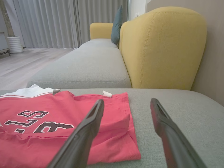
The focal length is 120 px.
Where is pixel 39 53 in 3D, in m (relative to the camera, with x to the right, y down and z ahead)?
(-1.680, -0.706, 2.924)

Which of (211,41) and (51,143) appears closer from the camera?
(51,143)

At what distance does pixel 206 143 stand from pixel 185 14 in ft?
1.580

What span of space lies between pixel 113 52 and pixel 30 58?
2.106m

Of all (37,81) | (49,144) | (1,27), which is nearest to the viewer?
(49,144)

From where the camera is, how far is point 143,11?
1686mm

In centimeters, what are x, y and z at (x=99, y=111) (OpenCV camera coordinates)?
(-1.0, 2.3, 9.4)

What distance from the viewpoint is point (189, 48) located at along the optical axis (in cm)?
47.1

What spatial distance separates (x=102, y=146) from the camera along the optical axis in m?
0.186

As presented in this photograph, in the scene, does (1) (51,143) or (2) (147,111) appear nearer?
(1) (51,143)

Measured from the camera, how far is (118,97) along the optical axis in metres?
0.348

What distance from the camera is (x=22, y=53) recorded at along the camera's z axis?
9.638 ft

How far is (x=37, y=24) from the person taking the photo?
3429 mm

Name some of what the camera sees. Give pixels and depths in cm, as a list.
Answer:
- blue cushion (117, 25): 168.8 cm
- jersey (46, 130): 24.2 cm

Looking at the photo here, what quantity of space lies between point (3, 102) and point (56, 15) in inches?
146.81

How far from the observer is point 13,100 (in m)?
0.343

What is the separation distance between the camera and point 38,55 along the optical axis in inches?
109.46

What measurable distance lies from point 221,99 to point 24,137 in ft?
2.101
